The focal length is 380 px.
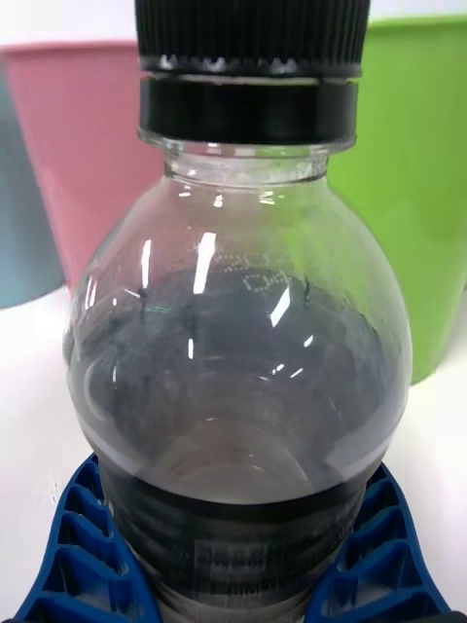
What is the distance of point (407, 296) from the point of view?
0.241 m

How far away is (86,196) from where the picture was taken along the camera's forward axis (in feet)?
0.859

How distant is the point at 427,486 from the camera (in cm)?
21.5

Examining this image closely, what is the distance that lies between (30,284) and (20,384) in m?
0.150

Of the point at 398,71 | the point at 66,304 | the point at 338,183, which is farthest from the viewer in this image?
the point at 66,304

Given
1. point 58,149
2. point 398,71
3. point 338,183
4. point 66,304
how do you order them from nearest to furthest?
point 398,71, point 338,183, point 58,149, point 66,304

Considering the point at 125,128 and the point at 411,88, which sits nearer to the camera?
the point at 411,88

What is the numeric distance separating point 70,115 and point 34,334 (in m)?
0.210

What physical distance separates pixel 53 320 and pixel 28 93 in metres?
0.211

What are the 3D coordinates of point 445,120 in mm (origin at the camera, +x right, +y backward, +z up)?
(105, -185, 95)

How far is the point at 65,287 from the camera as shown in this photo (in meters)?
0.443

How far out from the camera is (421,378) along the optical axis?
0.946ft

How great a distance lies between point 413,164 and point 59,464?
0.872 ft

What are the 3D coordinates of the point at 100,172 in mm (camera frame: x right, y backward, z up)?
(-85, -252, 94)

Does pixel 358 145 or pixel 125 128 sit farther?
pixel 125 128

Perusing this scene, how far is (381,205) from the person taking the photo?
0.210 meters

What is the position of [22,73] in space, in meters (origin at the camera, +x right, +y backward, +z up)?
(-0.125, -0.228, 0.145)

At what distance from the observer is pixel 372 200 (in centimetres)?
20.9

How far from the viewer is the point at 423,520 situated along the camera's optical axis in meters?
0.197

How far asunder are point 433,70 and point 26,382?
32.9 cm

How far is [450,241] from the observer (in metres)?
0.225

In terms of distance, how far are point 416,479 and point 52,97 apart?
0.313m

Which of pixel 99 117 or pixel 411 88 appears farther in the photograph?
pixel 99 117
